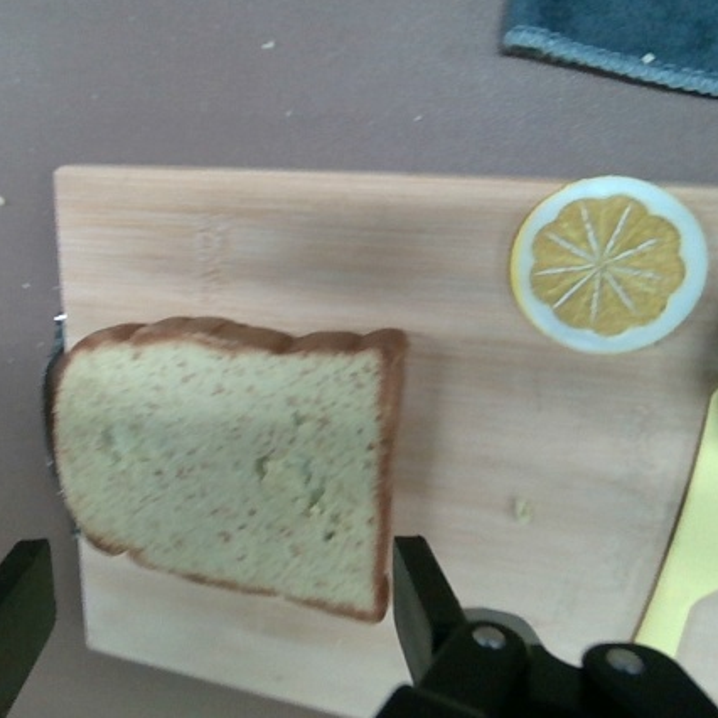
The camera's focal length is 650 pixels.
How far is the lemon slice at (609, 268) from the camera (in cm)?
21.7
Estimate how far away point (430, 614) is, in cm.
11.7
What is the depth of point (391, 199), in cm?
22.9
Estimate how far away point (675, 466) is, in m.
0.22
